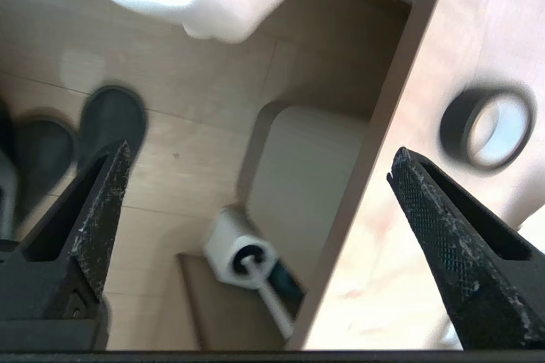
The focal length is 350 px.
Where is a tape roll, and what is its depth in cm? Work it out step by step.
Position in the image: (480, 109)
Opposite edges: (440, 129), (532, 129)
Apparent size = 532 - 440 = 92 px
Real size ≈ 5.6 cm
Depth = focal length * real size / apparent size = 350 * 5.6 / 92 = 21.3 cm
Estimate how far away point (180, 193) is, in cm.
75.3
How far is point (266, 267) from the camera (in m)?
0.719
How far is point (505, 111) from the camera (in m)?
0.211
